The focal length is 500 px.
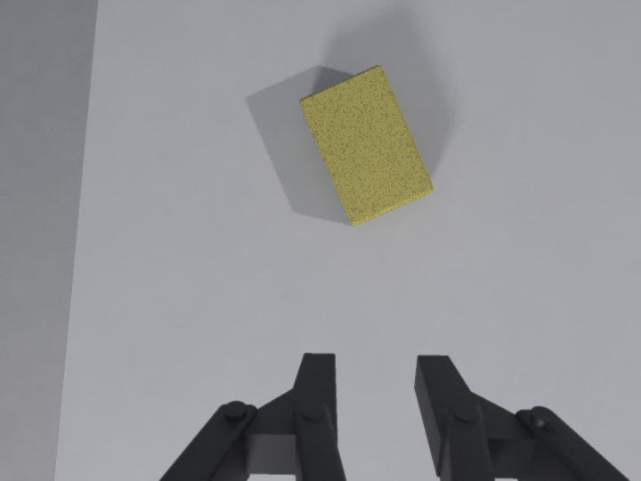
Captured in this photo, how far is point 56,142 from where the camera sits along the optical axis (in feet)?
4.21

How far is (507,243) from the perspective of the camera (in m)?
0.34

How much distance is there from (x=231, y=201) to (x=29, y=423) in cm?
127.5

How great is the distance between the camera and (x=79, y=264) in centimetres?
35.6

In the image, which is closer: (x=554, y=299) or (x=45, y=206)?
(x=554, y=299)

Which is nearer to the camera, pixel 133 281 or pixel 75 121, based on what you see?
pixel 133 281

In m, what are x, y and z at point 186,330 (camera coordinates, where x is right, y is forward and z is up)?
(-0.094, 0.352, -0.063)

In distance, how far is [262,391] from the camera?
349 millimetres

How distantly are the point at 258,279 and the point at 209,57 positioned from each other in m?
0.16

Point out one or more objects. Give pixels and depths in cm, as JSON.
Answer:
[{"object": "sponge", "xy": [366, 145], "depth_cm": 31.0}]

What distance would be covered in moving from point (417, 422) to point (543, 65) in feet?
0.84

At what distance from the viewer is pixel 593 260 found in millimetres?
335

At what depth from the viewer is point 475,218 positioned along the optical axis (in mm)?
339

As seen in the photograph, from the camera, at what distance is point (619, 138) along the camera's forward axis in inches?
13.12

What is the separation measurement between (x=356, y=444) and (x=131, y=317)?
7.11 inches

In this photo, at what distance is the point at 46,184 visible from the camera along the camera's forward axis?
4.223 feet

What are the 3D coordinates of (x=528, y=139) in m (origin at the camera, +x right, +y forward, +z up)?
(0.140, 0.337, 0.068)
